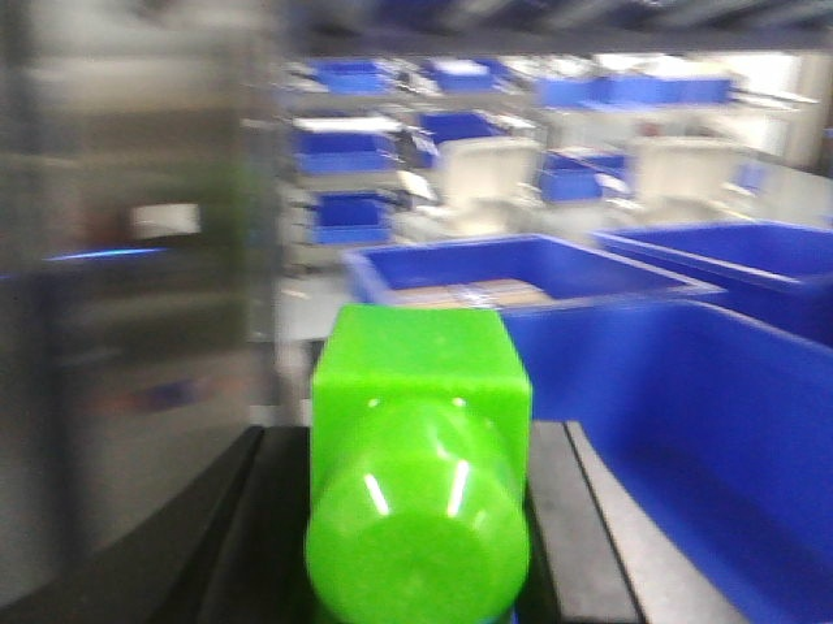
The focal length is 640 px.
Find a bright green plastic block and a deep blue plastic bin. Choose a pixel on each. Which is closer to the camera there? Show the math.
Bright green plastic block: pixel (417, 391), depth ≈ 9.4 cm
Deep blue plastic bin: pixel (690, 430), depth ≈ 64.3 cm
Compare the depths: 9.4 < 64.3
Closer to the camera: bright green plastic block
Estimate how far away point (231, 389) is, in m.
0.194
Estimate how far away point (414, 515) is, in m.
0.078
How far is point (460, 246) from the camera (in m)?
1.061
